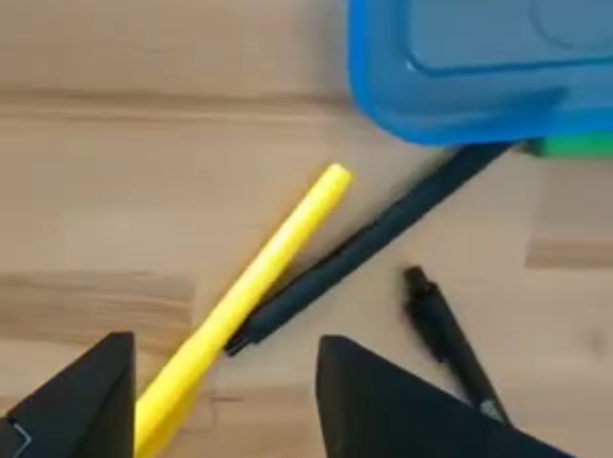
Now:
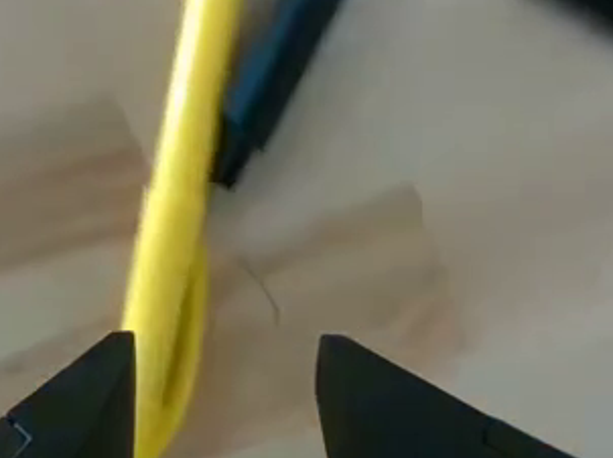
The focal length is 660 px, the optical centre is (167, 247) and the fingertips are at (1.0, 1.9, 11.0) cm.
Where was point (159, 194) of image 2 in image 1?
[195, 341]
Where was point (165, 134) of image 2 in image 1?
[218, 319]
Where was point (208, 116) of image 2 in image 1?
[244, 321]
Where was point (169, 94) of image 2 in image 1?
[229, 291]
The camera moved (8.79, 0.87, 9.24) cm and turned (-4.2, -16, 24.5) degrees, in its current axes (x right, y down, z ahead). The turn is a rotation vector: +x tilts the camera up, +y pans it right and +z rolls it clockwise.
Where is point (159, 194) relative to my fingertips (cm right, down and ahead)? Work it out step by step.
Same point in image 1: (195, 341)
Lens distortion: small
Corrected for the turn = (195, 341) rotated by (4.2, 16, -24.5) degrees = (409, 236)
Disparity in x = 409 − 159 = 250 px
Pixels from centre = 409 − 167 = 242 px
Depth = (focal length × move right − pixels from centre × move ahead) ÷ disparity = (660 × 8.79 − 242 × 9.24) ÷ 250 = (5801.4 − 2236.08) ÷ 250 = 3565.32 ÷ 250 = 14.3 cm
Right of the camera = (x − centre x) × depth ÷ focal length = (159 − 167) × 14.3 ÷ 660 = -0.2 cm
Down from the camera = (y − centre y) × depth ÷ focal length = (194 − 247) × 14.3 ÷ 660 = -1.1 cm
From the fingertips = (right, down, depth) − fingertips = (-0.2, -1.1, 14.3) − (1.0, 1.9, 11.0) = (-1.2, -3.0, 3.3) cm
Between the fingers? no
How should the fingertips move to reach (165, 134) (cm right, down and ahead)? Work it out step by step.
Same point in image 1: (218, 319)
Lens distortion: small
Corrected for the turn = (218, 319) rotated by (4.2, 16, -24.5) degrees = (424, 205)
Disparity in x = 424 − 165 = 259 px
Pixels from centre = 424 − 167 = 257 px
Depth = (focal length × move right − pixels from centre × move ahead) ÷ disparity = (660 × 8.79 − 257 × 9.24) ÷ 259 = (5801.4 − 2374.68) ÷ 259 = 3426.72 ÷ 259 = 13.2 cm
Right of the camera = (x − centre x) × depth ÷ focal length = (165 − 167) × 13.2 ÷ 660 = 0.0 cm
Down from the camera = (y − centre y) × depth ÷ focal length = (134 − 247) × 13.2 ÷ 660 = -2.3 cm
From the fingertips = (right, down, depth) − fingertips = (0.0, -2.3, 13.2) − (1.0, 1.9, 11.0) = (-1.0, -4.2, 2.2) cm
Between the fingers? no
